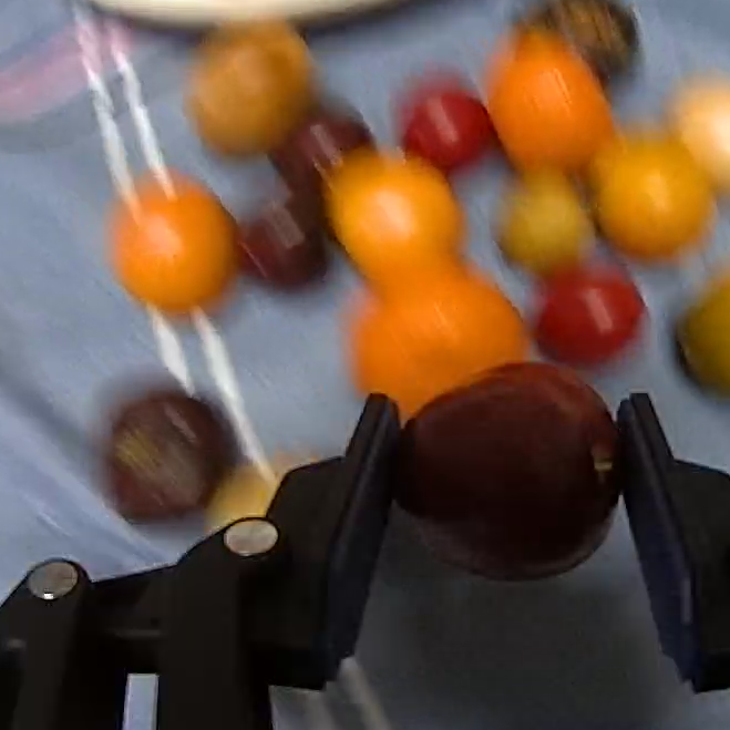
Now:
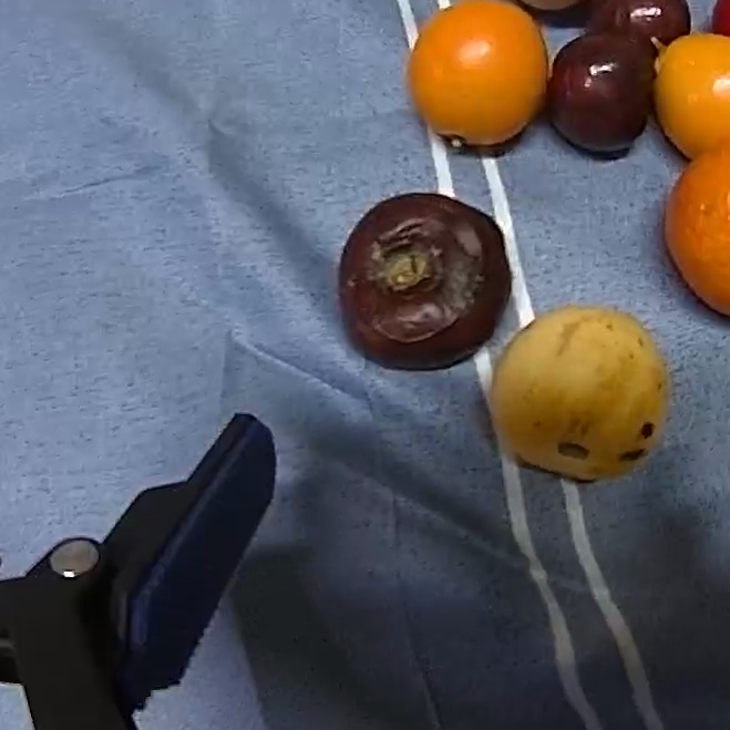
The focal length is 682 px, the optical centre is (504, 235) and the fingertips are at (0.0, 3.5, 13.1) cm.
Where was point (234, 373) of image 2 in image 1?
[42, 547]
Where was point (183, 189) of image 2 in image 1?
out of view
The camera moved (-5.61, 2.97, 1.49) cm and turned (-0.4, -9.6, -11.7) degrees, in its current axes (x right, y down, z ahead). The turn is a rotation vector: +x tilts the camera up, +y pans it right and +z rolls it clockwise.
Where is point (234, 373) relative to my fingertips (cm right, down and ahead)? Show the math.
Same point in image 1: (42, 547)
Lens distortion: too large to triangulate
Depth ≈ 15.4 cm
Right of the camera ≈ -6.6 cm
Down from the camera ≈ 3.4 cm
From the fingertips = (right, down, depth) - fingertips = (-6.6, 3.4, 15.4) - (0.0, 3.5, 13.1) = (-6.6, -0.1, 2.3) cm
Between the fingers? no
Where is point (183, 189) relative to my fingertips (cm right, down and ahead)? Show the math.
Same point in image 1: out of view, so can't triangulate
Depth ≈ 17.4 cm
Right of the camera ≈ -8.9 cm
Down from the camera ≈ -1.3 cm
From the fingertips = (right, down, depth) - fingertips = (-8.9, -1.3, 17.4) - (0.0, 3.5, 13.1) = (-8.9, -4.8, 4.3) cm
Between the fingers? no
